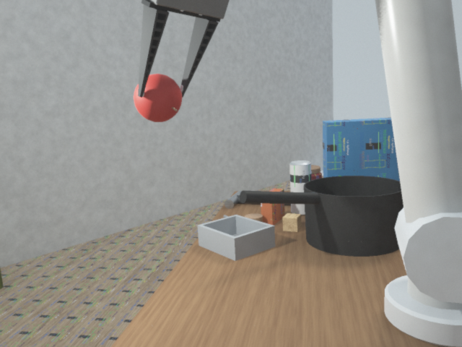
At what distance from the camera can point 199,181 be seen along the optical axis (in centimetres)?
420.7

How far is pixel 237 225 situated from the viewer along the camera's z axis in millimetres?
941

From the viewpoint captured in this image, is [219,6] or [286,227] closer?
[219,6]

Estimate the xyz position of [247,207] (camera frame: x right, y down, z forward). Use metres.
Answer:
(0.045, 0.093, 1.181)

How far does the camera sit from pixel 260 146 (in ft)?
15.93

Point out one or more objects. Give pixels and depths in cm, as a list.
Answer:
- cube (291, 223): 94.5 cm
- tray (237, 243): 79.9 cm

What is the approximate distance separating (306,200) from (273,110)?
4273mm

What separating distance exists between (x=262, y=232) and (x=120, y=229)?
9.679 ft

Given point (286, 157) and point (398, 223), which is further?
point (286, 157)

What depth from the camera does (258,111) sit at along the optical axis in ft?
15.66

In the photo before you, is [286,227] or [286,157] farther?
[286,157]

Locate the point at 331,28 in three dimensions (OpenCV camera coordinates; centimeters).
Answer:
(136.0, -195.4, 573.3)

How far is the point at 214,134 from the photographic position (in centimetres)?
430.4

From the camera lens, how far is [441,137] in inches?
19.18

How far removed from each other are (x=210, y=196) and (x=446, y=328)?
12.681ft

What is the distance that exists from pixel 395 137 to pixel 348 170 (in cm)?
48.0

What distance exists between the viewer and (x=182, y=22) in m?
3.88

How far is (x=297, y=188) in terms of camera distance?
1055mm
